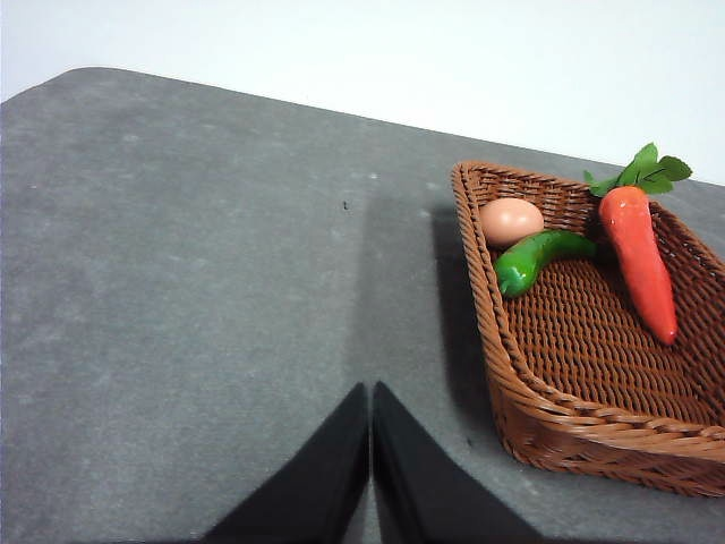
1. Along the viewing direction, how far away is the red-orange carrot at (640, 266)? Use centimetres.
Close to 38.8 cm.
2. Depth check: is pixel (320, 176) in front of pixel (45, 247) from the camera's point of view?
No.
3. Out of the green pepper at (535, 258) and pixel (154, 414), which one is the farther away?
I think the green pepper at (535, 258).
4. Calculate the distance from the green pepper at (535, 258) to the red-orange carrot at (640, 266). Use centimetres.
Around 8.4 cm, point to point.
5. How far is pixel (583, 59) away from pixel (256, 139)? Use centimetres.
The distance is about 43.6 cm.
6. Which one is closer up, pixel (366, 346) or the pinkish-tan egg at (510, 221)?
Should be pixel (366, 346).
